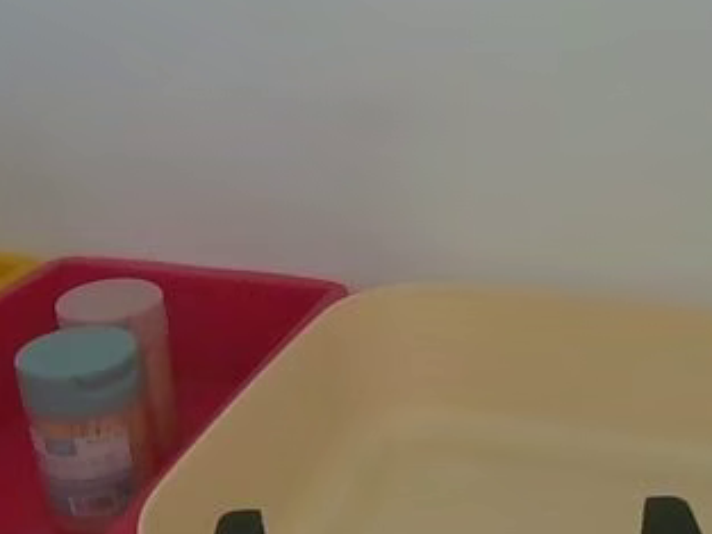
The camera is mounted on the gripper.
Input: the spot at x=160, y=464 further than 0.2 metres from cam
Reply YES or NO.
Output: YES
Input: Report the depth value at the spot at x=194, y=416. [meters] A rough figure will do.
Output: 0.48
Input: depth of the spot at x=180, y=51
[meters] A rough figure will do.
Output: 0.47
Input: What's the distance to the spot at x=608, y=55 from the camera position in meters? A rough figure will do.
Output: 0.40
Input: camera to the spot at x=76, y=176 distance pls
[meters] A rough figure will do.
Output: 0.52
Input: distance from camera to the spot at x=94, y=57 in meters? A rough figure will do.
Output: 0.49
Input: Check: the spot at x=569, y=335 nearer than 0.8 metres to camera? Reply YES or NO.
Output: YES
